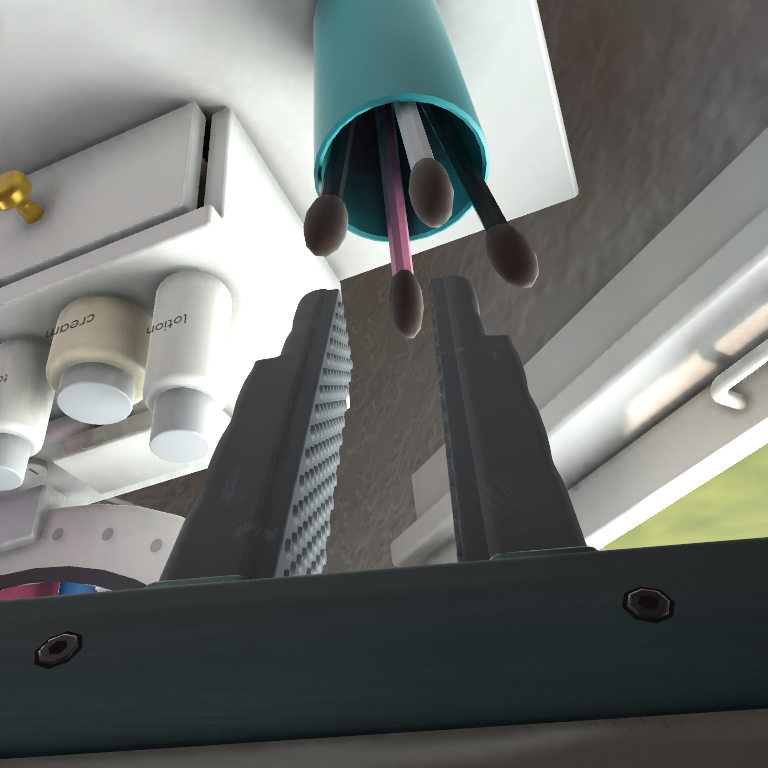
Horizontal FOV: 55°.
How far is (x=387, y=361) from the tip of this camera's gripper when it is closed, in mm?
682

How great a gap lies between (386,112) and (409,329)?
12.2cm

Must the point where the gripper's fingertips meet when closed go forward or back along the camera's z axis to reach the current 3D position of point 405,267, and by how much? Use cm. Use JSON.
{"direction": "forward", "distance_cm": 9.9}

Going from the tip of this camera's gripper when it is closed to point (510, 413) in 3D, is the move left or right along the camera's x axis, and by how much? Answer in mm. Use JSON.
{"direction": "right", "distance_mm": 20}

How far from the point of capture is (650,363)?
47.3 centimetres

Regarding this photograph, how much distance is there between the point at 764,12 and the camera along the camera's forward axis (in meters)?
0.495

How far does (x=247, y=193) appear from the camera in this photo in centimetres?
38.9

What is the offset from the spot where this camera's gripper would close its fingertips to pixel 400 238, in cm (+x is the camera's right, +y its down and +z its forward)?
(0.5, -4.5, 10.5)

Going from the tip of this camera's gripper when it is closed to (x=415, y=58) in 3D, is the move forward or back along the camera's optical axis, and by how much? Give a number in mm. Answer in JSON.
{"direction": "forward", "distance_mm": 84}

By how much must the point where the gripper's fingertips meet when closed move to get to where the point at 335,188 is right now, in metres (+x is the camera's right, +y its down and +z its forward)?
(-0.021, -0.059, 0.079)

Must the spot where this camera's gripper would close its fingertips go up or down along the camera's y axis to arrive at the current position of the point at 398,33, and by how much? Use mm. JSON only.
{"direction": "up", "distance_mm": 127}

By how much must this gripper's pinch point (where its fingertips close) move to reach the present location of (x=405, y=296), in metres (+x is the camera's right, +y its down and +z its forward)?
(0.007, -0.018, 0.087)

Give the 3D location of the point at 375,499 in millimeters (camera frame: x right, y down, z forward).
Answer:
(-10, 131, 833)

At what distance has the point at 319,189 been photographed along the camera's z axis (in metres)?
0.301

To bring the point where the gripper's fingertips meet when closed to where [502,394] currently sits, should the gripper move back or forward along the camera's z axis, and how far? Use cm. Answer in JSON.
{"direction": "back", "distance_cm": 7.3}

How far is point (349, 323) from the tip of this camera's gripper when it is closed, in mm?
825

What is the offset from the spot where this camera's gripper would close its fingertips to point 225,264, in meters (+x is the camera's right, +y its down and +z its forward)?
(-0.077, -0.039, 0.142)

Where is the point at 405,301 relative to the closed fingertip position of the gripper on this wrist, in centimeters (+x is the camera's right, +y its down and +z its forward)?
(0.7, -1.6, 8.6)
